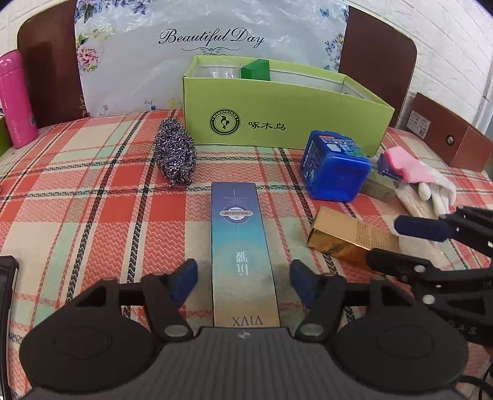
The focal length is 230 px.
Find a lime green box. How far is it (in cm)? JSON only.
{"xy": [278, 111], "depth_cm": 24.7}
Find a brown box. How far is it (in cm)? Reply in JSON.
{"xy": [346, 238], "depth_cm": 16.2}
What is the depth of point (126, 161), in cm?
23.8
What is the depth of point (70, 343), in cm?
4.2
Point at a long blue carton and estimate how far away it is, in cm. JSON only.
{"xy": [243, 290], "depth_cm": 12.5}
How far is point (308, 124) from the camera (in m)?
0.262
